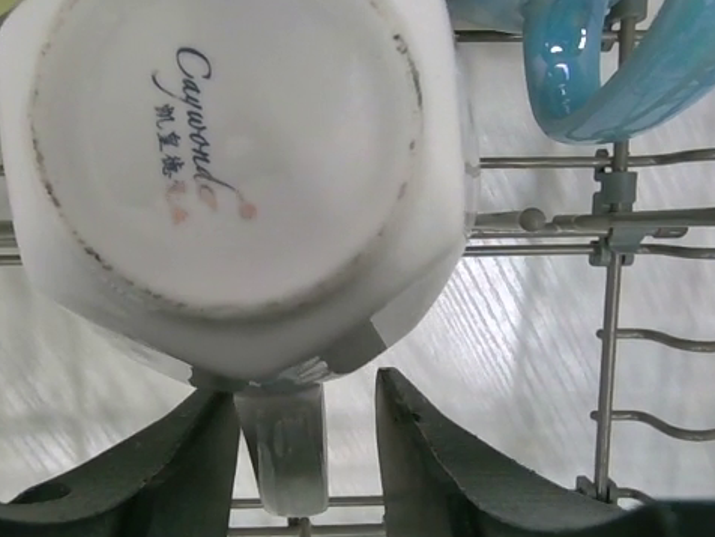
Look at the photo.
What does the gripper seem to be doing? Loading or unloading a dish rack
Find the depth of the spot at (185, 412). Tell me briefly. I'd estimate 4.2 in.
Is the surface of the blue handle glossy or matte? Glossy
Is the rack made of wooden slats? No, it's made of metal wire.
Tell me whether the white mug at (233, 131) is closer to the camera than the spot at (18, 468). yes
